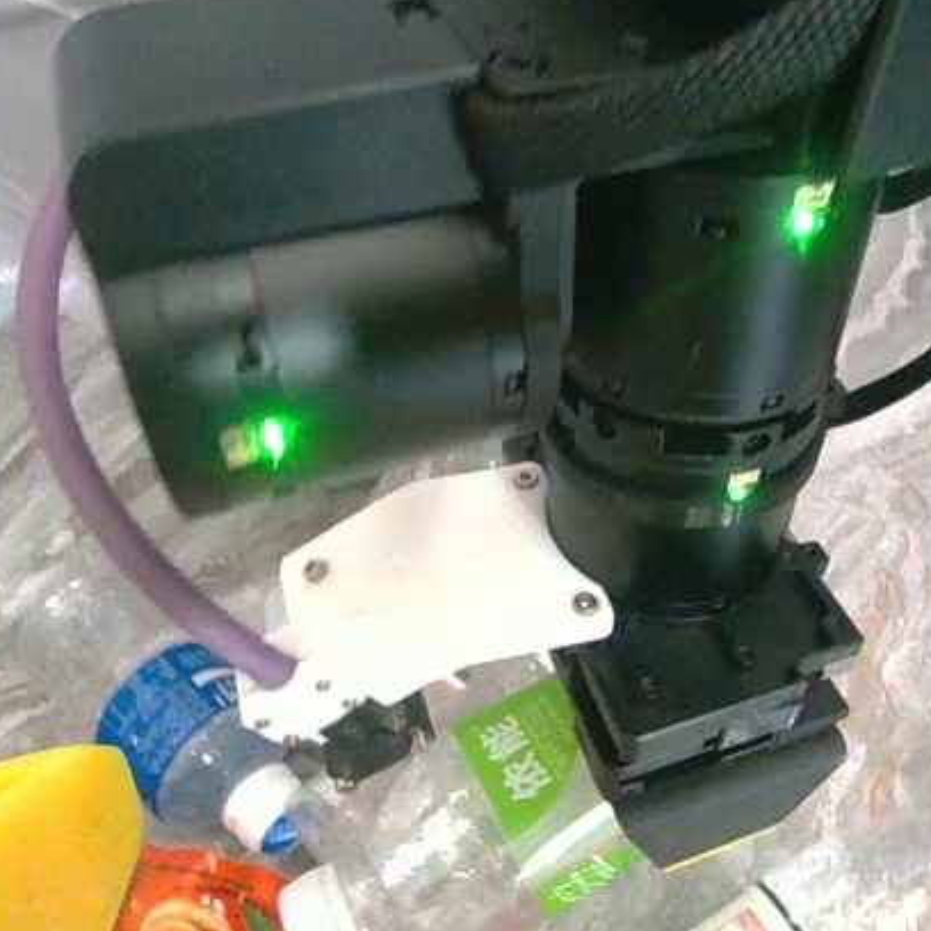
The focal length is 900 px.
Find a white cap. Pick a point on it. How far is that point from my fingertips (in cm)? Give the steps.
Where the fingertips would meet: pixel (580, 799), depth ≈ 9.3 cm
White cap: pixel (254, 804), depth ≈ 34.2 cm
Ahead = object depth - fingertip depth = 34.2 - 9.3 = 24.9 cm
Right of the fingertips ≈ -12.2 cm
Down from the fingertips ≈ 9.6 cm
Distance = √(ahead² + right² + down²) = √(24.9² + (-12.2)² + 9.6²) = 29.3 cm
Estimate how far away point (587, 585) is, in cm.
19.7
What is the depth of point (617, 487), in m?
0.17
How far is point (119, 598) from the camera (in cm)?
46.8
